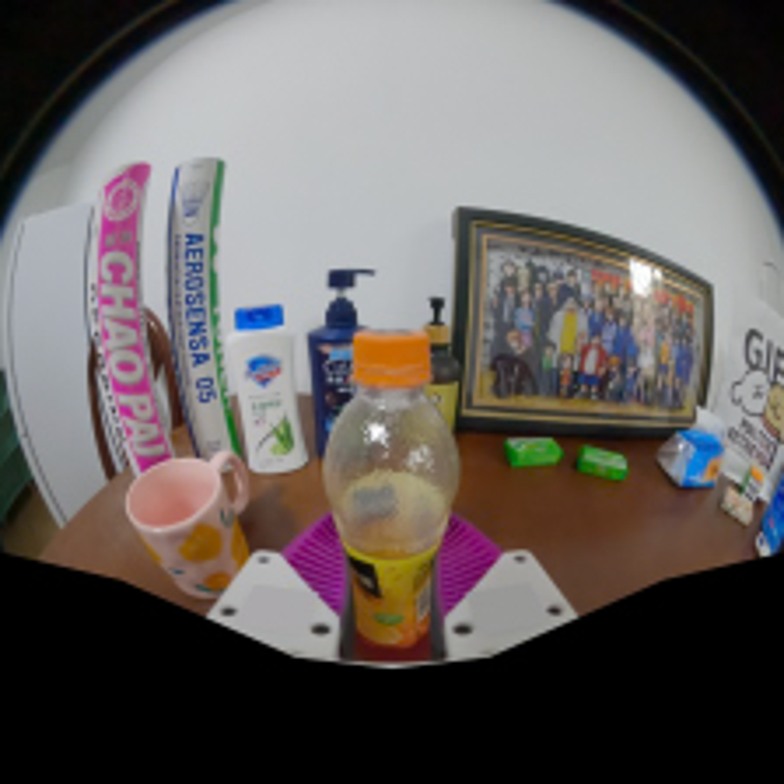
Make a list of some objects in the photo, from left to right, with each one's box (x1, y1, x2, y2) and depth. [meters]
pink mug: [126, 452, 248, 598]; 0.221 m
white bottle with blue cap: [228, 304, 308, 472]; 0.309 m
dark blue pump bottle: [308, 270, 374, 455]; 0.333 m
framed group photo: [452, 206, 714, 438]; 0.432 m
green packet: [504, 438, 564, 466]; 0.392 m
green packet: [578, 444, 626, 480]; 0.352 m

